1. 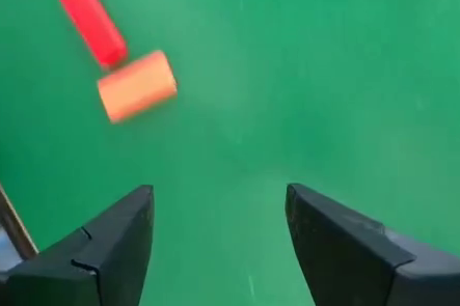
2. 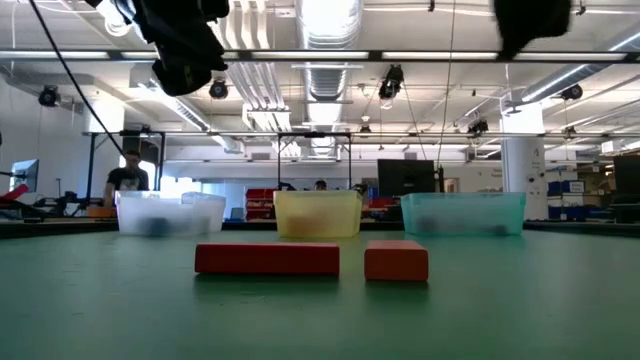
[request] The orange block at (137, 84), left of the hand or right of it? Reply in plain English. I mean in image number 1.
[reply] It's left for the orange block at (137, 84).
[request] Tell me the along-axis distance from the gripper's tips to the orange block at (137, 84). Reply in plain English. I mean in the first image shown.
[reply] 7.7 in or so.
